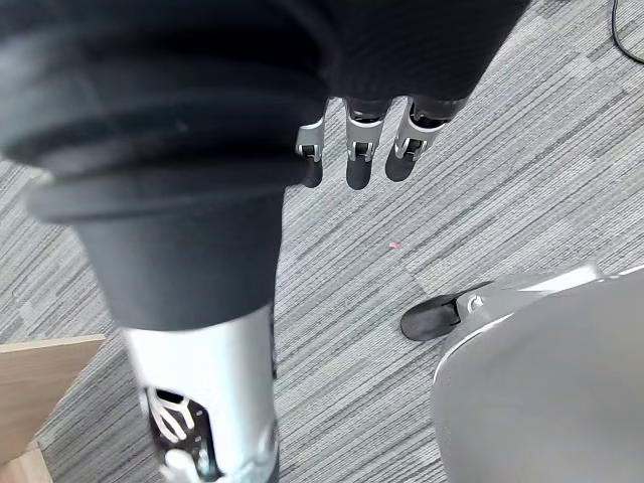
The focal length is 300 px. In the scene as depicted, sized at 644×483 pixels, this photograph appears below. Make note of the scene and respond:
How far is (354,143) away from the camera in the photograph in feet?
0.543

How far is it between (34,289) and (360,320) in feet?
3.085

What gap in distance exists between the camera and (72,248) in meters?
0.838

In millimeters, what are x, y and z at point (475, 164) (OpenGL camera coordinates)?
(311, 172, -576)

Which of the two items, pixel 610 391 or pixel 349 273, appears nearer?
pixel 610 391

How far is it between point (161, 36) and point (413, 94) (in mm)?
63

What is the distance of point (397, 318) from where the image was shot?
590mm

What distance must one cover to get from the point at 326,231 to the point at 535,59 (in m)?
0.517

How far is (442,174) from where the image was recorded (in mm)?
588

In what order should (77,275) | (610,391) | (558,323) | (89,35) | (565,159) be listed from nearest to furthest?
(89,35), (610,391), (558,323), (565,159), (77,275)

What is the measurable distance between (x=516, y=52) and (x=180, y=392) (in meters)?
0.785

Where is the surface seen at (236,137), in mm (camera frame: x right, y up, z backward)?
(-11, 18, -45)

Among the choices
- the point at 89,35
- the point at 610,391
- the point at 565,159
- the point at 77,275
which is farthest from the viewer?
the point at 77,275

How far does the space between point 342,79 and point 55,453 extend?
116.3 centimetres

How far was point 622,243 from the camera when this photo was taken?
512 millimetres

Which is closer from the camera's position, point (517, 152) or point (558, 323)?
point (558, 323)

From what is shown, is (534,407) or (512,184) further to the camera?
(512,184)

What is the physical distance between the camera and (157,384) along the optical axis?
0.177 ft

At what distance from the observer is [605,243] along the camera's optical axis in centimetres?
51.8

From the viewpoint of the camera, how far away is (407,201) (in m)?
0.601

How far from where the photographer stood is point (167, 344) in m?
0.052

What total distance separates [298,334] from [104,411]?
560 millimetres

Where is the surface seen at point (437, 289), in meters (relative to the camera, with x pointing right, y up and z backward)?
(0.238, -0.067, -0.579)
